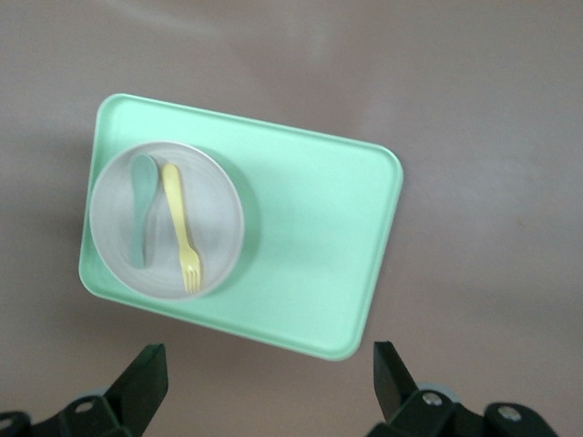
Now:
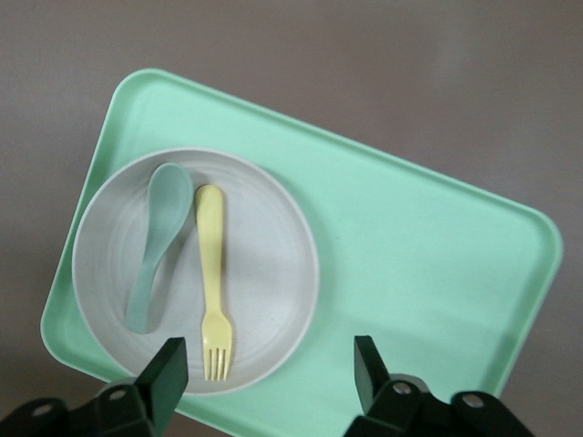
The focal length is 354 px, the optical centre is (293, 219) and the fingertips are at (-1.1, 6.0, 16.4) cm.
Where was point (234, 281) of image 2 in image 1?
[194, 226]
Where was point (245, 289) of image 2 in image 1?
[202, 230]
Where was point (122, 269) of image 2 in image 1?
[123, 227]
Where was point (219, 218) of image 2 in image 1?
[178, 185]
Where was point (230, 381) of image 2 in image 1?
[200, 289]
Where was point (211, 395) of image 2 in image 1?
[189, 299]
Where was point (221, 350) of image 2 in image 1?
[194, 272]
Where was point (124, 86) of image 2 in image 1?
[104, 107]
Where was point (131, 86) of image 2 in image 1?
[109, 106]
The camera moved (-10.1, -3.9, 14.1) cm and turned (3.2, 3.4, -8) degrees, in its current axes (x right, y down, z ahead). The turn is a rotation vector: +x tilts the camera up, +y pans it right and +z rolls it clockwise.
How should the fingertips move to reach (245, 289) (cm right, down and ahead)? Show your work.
Match in image 1: (202, 230)
Lens distortion: small
Without the rotation = (202, 230) rotated by (-3.2, -3.4, 8) degrees = (177, 236)
Disparity in x = 177 - 245 = -68 px
Pixels from centre = 177 - 293 = -116 px
Depth = (focal length · move right - pixels from centre · move ahead) / disparity = (354 · (-10.1) - (-116) · 14.1) / (-68) = (-3575.4 - (-1635.6)) / (-68) = -1939.8 / (-68) = 28.5 cm
Right of the camera = (x - centre x) · depth / focal length = (245 - 293) · 28.5 / 354 = -3.9 cm
Down from the camera = (y - centre y) · depth / focal length = (289 - 219) · 28.5 / 354 = 5.6 cm
Offset = (right, down, depth) - fingertips = (-3.9, 5.6, 28.5) - (-1.1, 6.0, 16.4) = (-2.8, -0.4, 12.1) cm
Would closing now pinch that exact spot? no
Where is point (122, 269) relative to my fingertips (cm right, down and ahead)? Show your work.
Match in image 1: (123, 227)
Lens distortion: small
Without the rotation = (123, 227) rotated by (-3.2, -3.4, 8) degrees = (95, 221)
Disparity in y = 221 - 269 = -48 px
Pixels from centre = 221 - 219 = 2 px
Depth = (focal length · move down - pixels from centre · move ahead) / disparity = (354 · (-3.9) - 2 · 14.1) / (-48) = (-1380.6 - 28.2) / (-48) = -1408.8 / (-48) = 29.3 cm
Right of the camera ≈ -14.4 cm
Down from the camera ≈ 4.1 cm
Offset = (right, down, depth) - fingertips = (-14.4, 4.1, 29.3) - (-1.1, 6.0, 16.4) = (-13.3, -1.9, 12.9) cm
Would closing now pinch that exact spot? no
